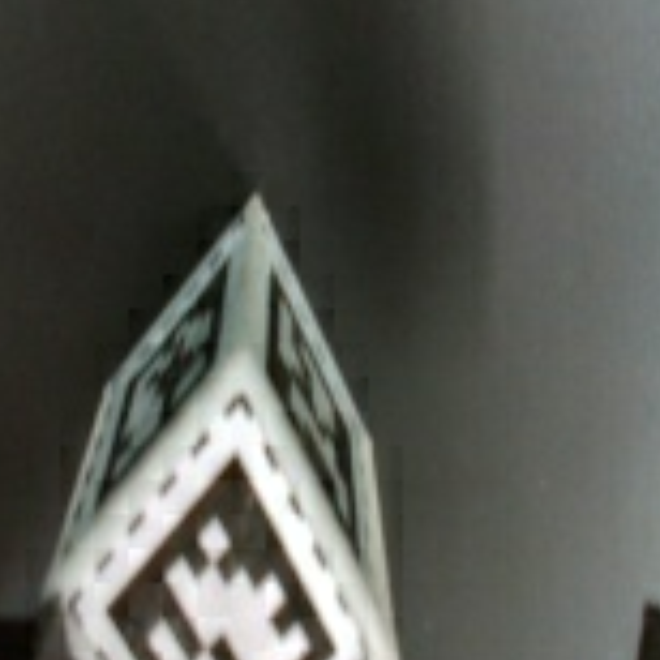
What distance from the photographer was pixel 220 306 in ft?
0.276

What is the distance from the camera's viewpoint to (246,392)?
7.3cm

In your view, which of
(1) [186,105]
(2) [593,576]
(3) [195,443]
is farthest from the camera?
(2) [593,576]

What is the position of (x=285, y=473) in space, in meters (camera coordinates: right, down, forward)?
(-0.005, 0.009, 0.075)

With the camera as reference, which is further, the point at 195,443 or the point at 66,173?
the point at 66,173

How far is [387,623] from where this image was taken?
0.084 meters

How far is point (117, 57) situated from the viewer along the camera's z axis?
0.092m

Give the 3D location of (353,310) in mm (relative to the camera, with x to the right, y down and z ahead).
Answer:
(4, -2, 104)

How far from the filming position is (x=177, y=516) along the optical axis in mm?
75

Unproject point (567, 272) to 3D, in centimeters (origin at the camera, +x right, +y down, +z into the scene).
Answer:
(3.6, -0.5, 10.5)

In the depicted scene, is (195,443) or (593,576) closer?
(195,443)

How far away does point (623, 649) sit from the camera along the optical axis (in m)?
0.123

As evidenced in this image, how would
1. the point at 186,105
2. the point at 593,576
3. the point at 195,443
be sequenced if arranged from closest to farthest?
the point at 195,443
the point at 186,105
the point at 593,576

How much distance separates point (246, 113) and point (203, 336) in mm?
22

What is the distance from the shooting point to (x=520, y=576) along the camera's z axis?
4.63 inches

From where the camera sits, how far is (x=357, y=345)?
0.105m

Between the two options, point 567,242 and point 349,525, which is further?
point 567,242

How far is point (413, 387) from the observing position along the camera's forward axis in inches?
4.24

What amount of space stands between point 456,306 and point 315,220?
23 mm

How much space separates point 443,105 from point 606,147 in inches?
0.97

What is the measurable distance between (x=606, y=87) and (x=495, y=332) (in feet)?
0.084
